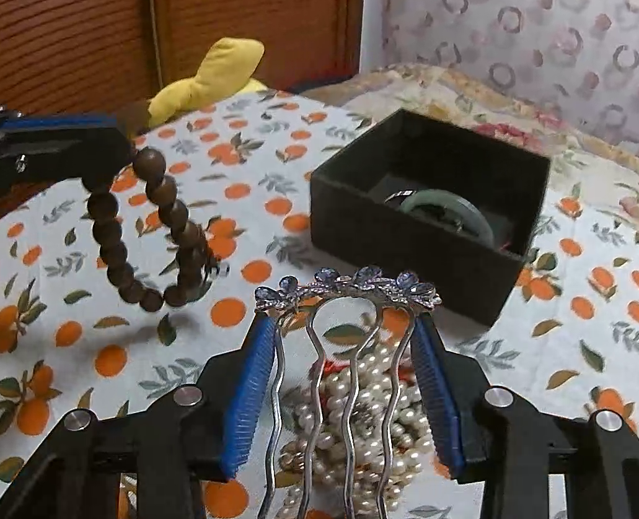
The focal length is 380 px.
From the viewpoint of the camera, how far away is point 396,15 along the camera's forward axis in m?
1.874

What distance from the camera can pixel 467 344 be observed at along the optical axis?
19.8 centimetres

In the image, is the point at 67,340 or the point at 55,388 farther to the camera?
the point at 67,340

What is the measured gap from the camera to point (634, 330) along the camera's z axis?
0.628 ft

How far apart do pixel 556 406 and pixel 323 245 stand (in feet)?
0.565

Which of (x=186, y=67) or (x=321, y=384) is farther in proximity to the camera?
(x=186, y=67)

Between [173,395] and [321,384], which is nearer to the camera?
[173,395]

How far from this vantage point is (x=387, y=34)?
198.9 cm

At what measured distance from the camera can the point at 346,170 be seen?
24.7 cm

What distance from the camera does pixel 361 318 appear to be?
21.3 cm

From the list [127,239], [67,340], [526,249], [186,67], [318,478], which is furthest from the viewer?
[186,67]

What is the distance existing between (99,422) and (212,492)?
0.099 m

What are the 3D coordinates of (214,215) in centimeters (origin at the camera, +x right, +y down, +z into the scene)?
(-7.9, -3.2, 27.9)

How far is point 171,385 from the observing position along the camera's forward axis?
0.596 ft

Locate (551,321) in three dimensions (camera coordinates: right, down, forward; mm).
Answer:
(143, 41, 204)

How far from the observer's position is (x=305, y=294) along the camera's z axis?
0.428ft

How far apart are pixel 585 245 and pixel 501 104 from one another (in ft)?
3.776

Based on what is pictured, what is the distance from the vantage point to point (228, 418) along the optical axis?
7.7 centimetres

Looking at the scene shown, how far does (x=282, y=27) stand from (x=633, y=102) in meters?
1.720

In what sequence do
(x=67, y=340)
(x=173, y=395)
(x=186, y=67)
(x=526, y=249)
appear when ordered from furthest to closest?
(x=186, y=67), (x=67, y=340), (x=526, y=249), (x=173, y=395)

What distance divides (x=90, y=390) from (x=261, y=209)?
0.176 m

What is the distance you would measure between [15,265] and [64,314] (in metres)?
0.089

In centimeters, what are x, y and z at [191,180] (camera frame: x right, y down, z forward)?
(-11.2, -6.7, 31.4)
